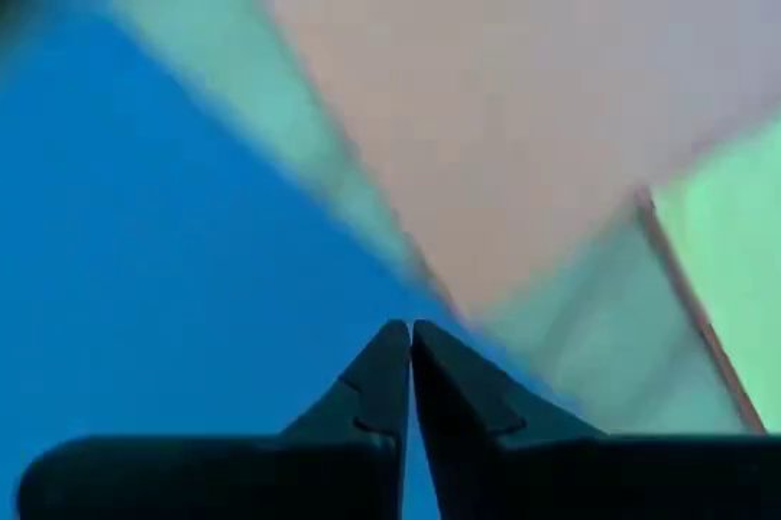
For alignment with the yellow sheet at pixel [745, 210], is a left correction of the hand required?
no
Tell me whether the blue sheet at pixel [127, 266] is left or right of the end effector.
left
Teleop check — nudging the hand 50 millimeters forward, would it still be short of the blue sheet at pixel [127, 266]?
yes
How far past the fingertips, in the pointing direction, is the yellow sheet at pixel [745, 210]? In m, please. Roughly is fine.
0.14
